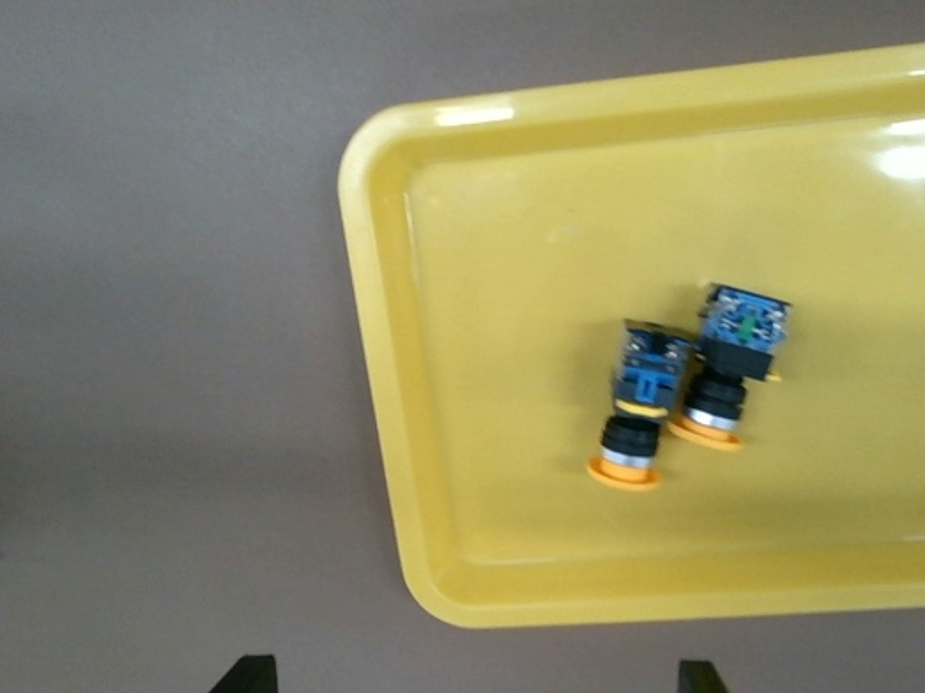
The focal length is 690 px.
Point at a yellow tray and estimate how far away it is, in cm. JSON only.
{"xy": [901, 193], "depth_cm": 32.2}
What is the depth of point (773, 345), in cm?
31.9
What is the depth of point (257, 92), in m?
0.329
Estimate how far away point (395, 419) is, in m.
0.342
